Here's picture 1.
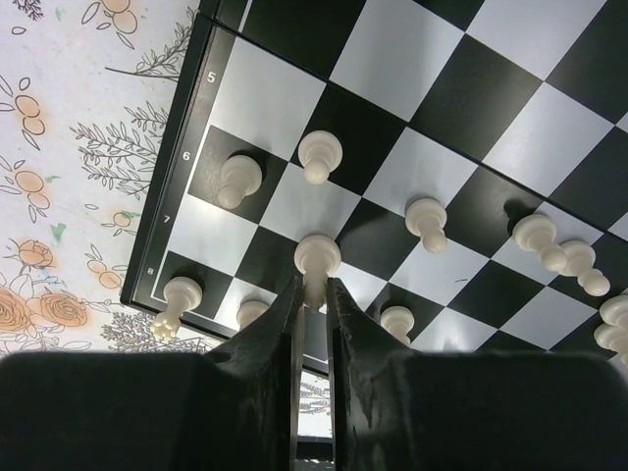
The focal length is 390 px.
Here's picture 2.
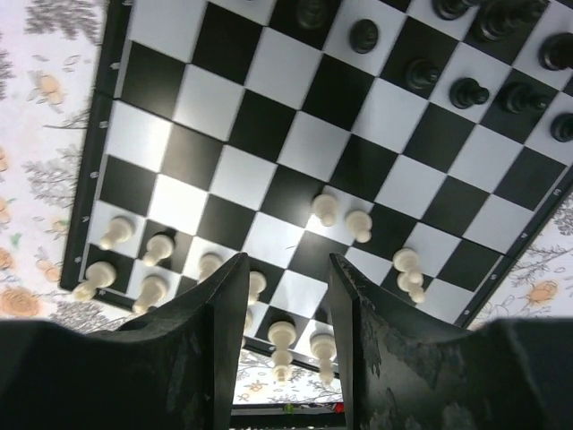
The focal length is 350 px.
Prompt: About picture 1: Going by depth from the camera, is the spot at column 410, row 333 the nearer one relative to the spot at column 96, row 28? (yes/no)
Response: no

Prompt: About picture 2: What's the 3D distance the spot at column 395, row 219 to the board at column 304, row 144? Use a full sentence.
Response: Between the spot at column 395, row 219 and the board at column 304, row 144, the distance is 7.3 centimetres.

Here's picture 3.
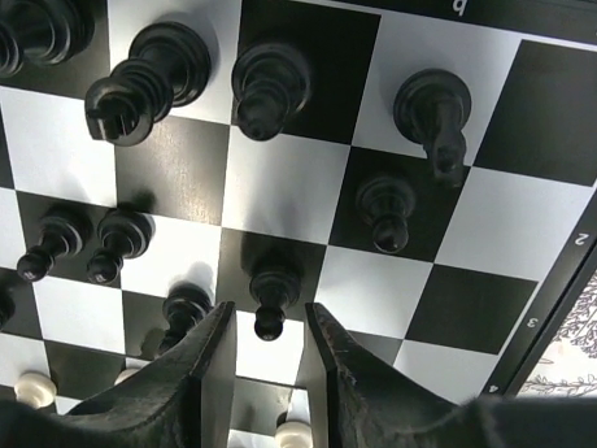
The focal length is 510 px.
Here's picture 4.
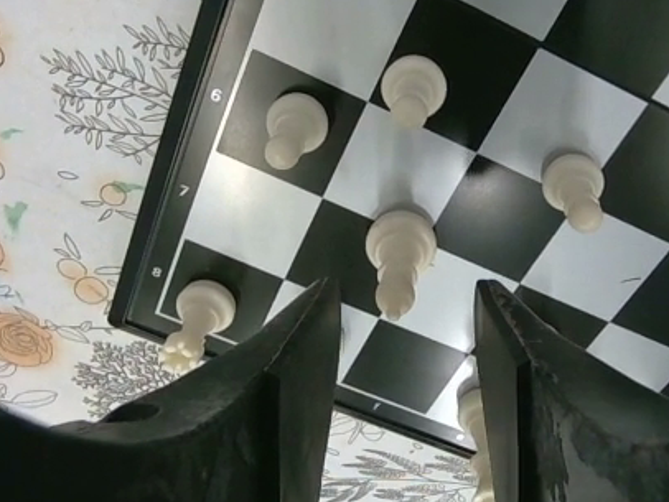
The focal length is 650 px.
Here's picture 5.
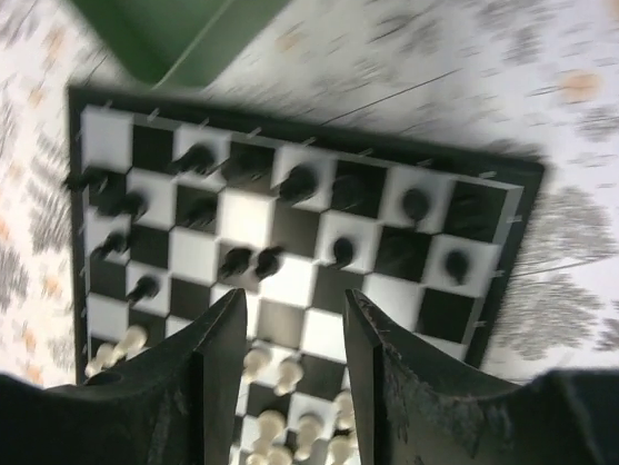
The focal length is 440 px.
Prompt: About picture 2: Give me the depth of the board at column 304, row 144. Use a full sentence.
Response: The board at column 304, row 144 sits 19.9 centimetres from the camera.

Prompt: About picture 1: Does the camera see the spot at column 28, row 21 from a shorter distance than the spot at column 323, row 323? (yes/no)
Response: yes

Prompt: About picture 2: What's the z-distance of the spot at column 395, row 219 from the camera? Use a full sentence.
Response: From the lens, the spot at column 395, row 219 is about 21.7 centimetres away.

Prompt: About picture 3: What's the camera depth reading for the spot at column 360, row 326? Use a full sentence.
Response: As far as I can tell, the spot at column 360, row 326 is 16.5 centimetres from the camera.

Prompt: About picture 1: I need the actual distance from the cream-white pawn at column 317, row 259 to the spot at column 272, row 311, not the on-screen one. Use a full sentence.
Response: The cream-white pawn at column 317, row 259 and the spot at column 272, row 311 are 5.2 centimetres apart.

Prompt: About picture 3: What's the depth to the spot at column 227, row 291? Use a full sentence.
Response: The depth of the spot at column 227, row 291 is 16.2 centimetres.

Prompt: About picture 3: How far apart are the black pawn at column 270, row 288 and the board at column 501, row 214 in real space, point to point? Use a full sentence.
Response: The direct distance between the black pawn at column 270, row 288 and the board at column 501, row 214 works out to 6.8 centimetres.

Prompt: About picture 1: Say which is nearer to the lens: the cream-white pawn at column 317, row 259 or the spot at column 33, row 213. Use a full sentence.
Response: Between the spot at column 33, row 213 and the cream-white pawn at column 317, row 259, the nearer to the camera turns out to be the cream-white pawn at column 317, row 259.

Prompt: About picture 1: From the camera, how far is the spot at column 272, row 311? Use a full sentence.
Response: The distance between the camera and the spot at column 272, row 311 comes out to 10.8 centimetres.

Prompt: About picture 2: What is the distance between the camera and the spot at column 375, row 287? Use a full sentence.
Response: In camera coordinates, the spot at column 375, row 287 has a depth of 10.5 centimetres.

